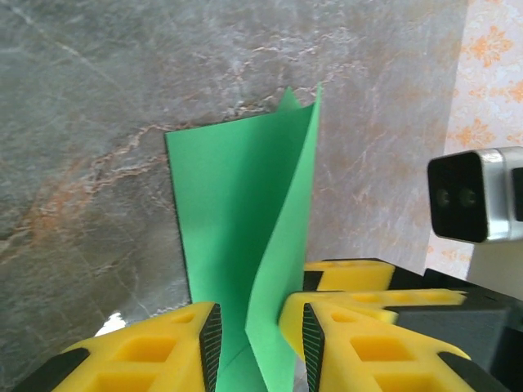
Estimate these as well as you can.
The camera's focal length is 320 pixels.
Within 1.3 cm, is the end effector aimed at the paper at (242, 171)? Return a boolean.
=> False
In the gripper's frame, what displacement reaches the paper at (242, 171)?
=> 0.8 cm left, 2.7 cm up, 4.5 cm forward
